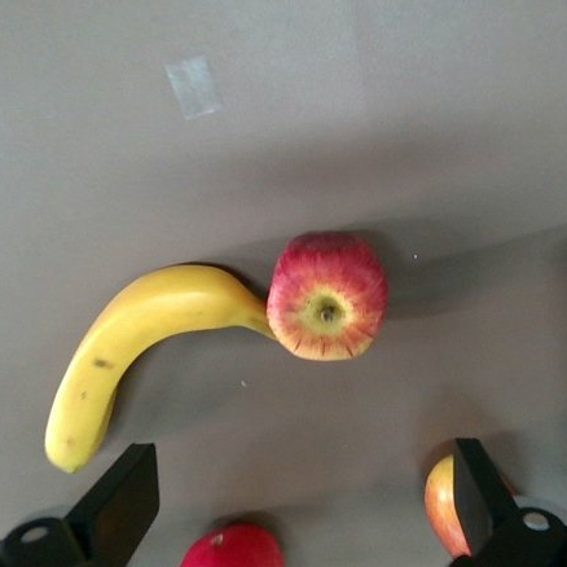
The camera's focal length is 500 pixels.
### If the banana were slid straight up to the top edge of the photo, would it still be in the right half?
no

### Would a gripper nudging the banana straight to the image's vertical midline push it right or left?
right

